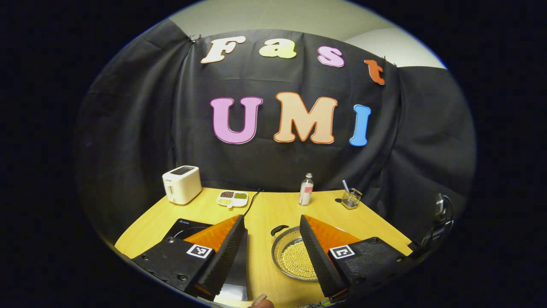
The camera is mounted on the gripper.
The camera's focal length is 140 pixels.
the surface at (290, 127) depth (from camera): 70.8 cm
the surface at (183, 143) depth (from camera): 72.6 cm
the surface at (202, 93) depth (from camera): 67.4 cm
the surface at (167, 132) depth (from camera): 66.4 cm
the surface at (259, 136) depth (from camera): 73.3 cm
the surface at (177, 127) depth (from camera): 69.3 cm
